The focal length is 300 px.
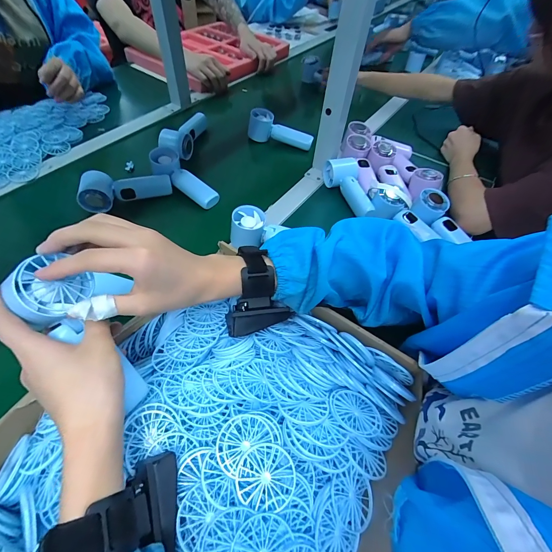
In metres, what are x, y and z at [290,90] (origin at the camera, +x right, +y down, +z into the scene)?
(0.059, -0.727, 1.158)

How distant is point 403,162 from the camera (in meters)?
0.629

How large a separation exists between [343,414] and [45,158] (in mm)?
734

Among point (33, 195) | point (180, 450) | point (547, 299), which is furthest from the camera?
point (33, 195)

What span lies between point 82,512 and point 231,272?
207 millimetres

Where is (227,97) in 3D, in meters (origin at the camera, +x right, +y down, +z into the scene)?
(-0.144, -0.535, 0.887)

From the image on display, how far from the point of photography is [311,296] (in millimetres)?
341

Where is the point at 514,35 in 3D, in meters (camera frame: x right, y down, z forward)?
(0.769, -0.774, 0.950)

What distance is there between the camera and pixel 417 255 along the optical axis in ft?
1.055

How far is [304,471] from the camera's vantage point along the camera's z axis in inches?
10.76

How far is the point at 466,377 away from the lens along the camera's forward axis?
21.0 centimetres

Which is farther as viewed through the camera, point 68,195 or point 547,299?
point 68,195

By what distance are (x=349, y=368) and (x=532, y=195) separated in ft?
1.424

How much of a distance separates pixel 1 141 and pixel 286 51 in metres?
0.934

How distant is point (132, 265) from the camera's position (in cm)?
23.9

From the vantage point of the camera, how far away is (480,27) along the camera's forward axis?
0.831m

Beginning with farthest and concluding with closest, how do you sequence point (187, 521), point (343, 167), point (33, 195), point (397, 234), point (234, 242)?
1. point (33, 195)
2. point (343, 167)
3. point (234, 242)
4. point (397, 234)
5. point (187, 521)

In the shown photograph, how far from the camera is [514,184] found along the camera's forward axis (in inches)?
19.83

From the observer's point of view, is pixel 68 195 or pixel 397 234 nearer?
pixel 397 234

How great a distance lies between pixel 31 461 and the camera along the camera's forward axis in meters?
0.264

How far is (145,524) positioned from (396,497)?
18.6 cm

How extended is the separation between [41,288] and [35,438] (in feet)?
0.500

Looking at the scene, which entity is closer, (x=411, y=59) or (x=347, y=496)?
(x=347, y=496)
